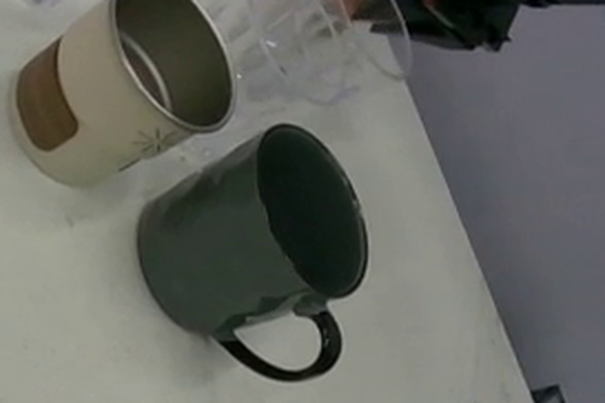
<question>If you extend the line from the beige cup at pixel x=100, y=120 through the mug handle beyond the mug handle, does it keep heading right or left horizontally?</question>
<answer>right</answer>
<question>If a robot that mixes up left and right were told to grab the one on the left in this view, which of the mug handle or the beige cup would it grab?</question>
<answer>the mug handle</answer>
